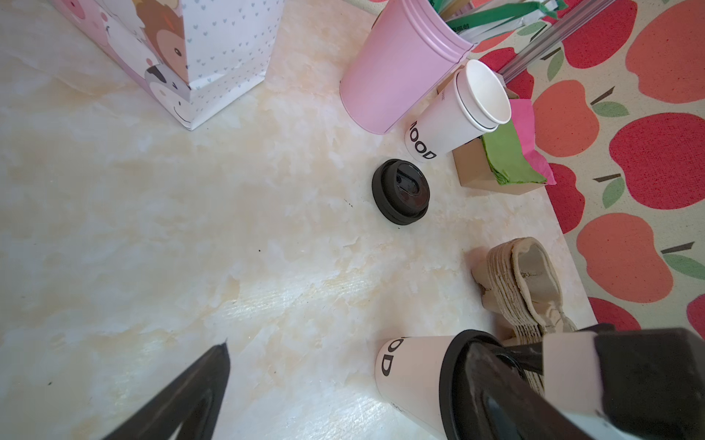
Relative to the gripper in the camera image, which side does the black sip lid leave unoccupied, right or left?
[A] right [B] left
[B]
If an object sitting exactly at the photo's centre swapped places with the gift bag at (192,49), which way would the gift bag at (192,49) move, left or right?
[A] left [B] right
[B]
